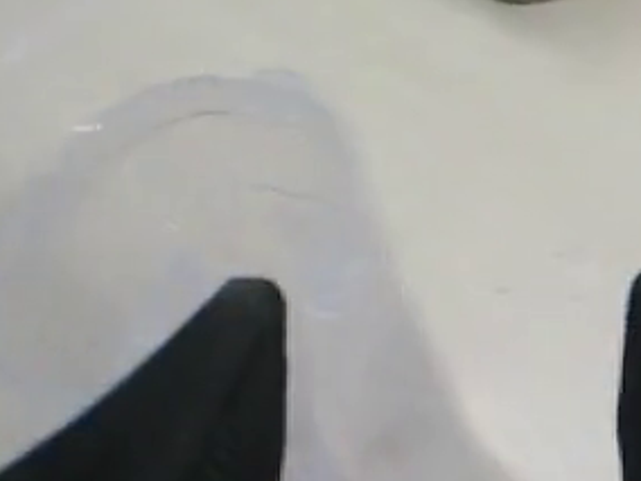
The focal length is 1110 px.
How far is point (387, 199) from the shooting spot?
0.430 meters

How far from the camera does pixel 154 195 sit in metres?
0.277

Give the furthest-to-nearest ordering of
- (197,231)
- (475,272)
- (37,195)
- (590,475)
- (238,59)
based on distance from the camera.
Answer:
(238,59) → (475,272) → (590,475) → (197,231) → (37,195)

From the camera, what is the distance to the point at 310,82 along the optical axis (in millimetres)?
479

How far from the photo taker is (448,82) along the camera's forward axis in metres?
0.452

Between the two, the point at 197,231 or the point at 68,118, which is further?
the point at 68,118

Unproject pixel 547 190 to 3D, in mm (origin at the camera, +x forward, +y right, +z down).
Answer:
(407, 84, -18)

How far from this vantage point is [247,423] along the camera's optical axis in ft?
0.333

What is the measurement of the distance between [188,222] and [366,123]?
0.591ft

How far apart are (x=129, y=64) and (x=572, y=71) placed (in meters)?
0.212

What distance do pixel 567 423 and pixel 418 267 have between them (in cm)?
8.2

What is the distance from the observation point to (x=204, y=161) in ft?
0.902

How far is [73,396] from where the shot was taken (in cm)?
25.5

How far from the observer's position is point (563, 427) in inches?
14.07

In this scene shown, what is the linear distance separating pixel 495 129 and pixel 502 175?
0.89 inches

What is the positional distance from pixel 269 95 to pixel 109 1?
338mm

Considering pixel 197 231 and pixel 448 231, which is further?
pixel 448 231

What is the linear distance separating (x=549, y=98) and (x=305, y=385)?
228mm

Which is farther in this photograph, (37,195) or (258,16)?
(258,16)

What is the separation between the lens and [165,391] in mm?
92

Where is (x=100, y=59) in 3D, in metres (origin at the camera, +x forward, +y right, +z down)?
(0.536, -0.105, -0.086)

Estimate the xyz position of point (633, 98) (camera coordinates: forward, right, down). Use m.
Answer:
(0.415, 0.119, -0.054)

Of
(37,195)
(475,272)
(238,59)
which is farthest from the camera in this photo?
(238,59)
